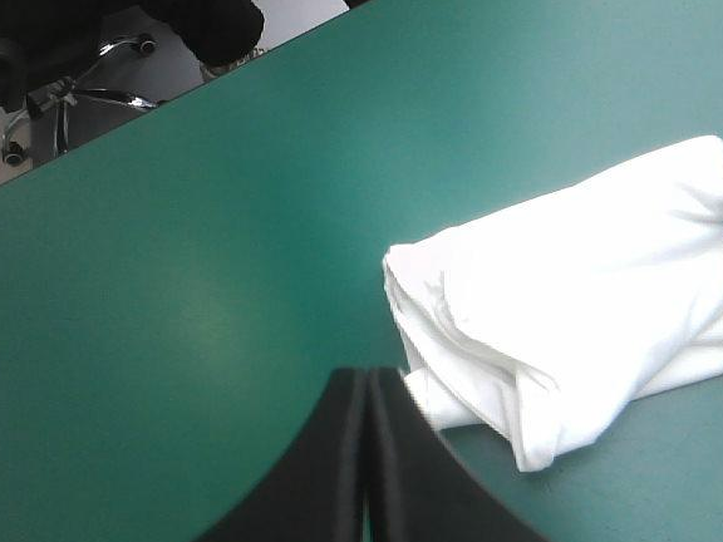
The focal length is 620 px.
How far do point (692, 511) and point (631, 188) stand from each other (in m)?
0.214

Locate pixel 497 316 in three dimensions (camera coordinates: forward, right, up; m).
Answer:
(0.431, 0.094, -0.032)

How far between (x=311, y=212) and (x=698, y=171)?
0.296 meters

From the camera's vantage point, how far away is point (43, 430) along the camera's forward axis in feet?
1.729

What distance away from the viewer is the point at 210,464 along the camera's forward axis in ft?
1.555

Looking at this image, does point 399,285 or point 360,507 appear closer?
point 360,507

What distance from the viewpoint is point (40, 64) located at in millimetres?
1366

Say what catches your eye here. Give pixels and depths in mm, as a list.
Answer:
- T-shirt (583, 291): 434 mm
- rolling chair (75, 90): 1750 mm

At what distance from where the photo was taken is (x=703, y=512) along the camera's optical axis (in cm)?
37.6

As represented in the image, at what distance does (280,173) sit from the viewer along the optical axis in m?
0.563

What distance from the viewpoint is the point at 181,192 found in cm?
58.8

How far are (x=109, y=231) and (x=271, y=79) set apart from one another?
0.215 m

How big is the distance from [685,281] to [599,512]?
0.529 feet

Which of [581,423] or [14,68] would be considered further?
[14,68]

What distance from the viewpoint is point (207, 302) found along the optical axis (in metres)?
0.531

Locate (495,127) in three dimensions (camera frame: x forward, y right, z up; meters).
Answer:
(0.516, 0.112, 0.121)

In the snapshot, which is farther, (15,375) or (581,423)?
(15,375)

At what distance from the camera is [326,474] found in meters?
0.081
